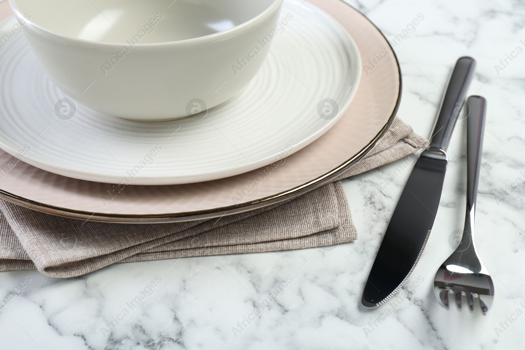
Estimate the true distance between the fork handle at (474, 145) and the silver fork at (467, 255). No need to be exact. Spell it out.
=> twelve centimetres
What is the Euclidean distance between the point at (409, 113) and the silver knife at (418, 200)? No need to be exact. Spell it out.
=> twelve centimetres
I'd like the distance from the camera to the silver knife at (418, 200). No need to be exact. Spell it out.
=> forty-four centimetres
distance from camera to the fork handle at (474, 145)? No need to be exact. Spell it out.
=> forty-nine centimetres
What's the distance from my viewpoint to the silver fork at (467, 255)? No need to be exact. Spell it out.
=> forty-one centimetres
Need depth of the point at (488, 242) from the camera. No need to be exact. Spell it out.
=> forty-three centimetres
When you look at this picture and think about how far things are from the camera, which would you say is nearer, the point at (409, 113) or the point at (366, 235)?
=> the point at (366, 235)
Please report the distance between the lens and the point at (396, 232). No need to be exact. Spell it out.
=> forty-two centimetres
